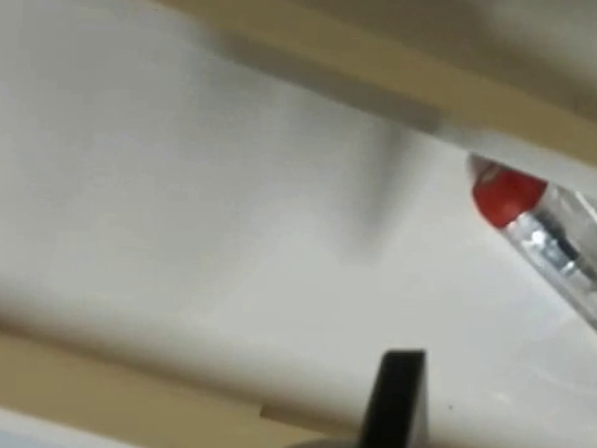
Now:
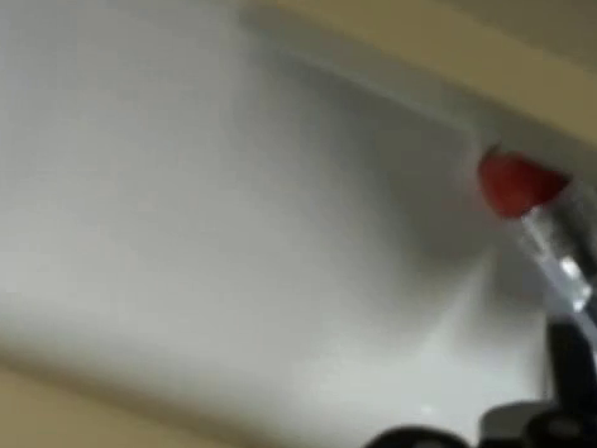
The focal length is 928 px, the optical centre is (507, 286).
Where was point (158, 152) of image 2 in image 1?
[182, 169]
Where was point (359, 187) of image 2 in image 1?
[341, 187]
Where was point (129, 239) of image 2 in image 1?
[162, 240]
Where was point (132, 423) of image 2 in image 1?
[169, 389]
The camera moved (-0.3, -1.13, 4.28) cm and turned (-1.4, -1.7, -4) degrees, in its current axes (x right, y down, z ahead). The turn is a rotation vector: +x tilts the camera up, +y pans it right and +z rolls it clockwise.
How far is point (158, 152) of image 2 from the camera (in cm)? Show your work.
Match in image 1: (182, 169)
Lens distortion: small
Corrected for the turn = (182, 169) rotated by (1.4, 1.7, 4) degrees = (221, 126)
Parallax in x = 221 − 158 = 63 px
Pixels from centre = 221 − 507 = -286 px
Depth = (focal length × move right − pixels from centre × move ahead) ÷ parallax = (928 × (-0.3) − (-286) × 4.28) ÷ 63 = (-278.4 − (-1224.08)) ÷ 63 = 945.68 ÷ 63 = 15.0 cm
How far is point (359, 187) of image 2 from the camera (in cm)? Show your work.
Match in image 1: (341, 187)
Lens distortion: small
Corrected for the turn = (341, 187) rotated by (1.4, 1.7, 4) degrees = (377, 154)
Parallax in y = 154 − 187 = -33 px
Pixels from centre = 154 − 286 = -132 px
Depth = (focal length × move down − pixels from centre × move ahead) ÷ parallax = (928 × (-1.13) − (-132) × 4.28) ÷ (-33) = (-1048.64 − (-564.96)) ÷ (-33) = -483.68 ÷ (-33) = 14.7 cm
